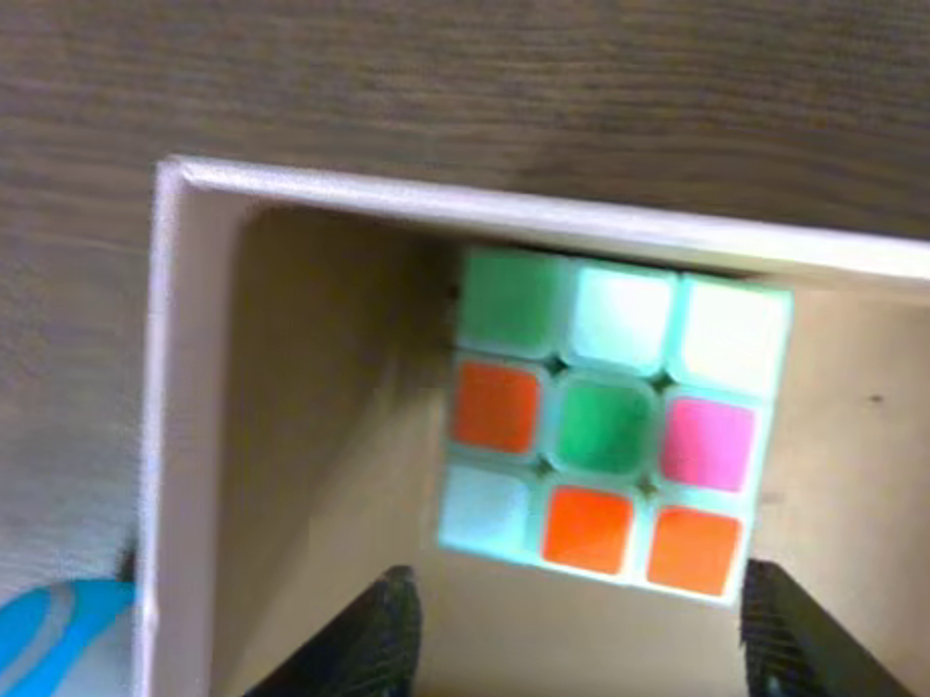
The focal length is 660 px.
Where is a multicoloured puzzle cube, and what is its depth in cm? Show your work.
Pixel: (619, 356)
Edge pixels: (453, 392), (765, 448)
Span in the image = sqrt((765 - 453)^2 + (448 - 392)^2) = 317 px
True span ≈ 5.6 cm
Distance = focal length * true span / span in the image = 660 * 5.6 / 317 = 11.7 cm
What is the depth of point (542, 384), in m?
0.116
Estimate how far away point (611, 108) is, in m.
0.165
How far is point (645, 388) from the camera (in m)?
0.114
